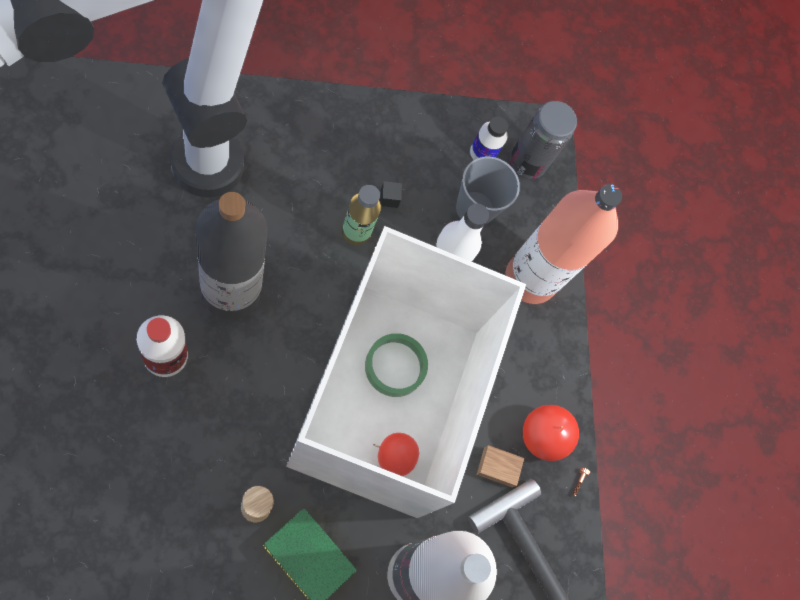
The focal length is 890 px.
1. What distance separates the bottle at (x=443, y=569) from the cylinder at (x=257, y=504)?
0.9 feet
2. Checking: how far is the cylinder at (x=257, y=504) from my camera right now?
3.8 feet
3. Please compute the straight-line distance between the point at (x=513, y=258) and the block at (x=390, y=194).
0.7 feet
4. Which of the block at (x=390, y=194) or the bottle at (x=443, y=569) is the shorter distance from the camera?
The bottle
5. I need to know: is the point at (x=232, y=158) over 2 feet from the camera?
Yep
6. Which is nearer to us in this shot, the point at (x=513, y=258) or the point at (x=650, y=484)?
The point at (x=513, y=258)
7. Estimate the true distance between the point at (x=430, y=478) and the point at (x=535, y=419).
0.6 feet
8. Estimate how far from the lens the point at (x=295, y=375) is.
4.2 feet
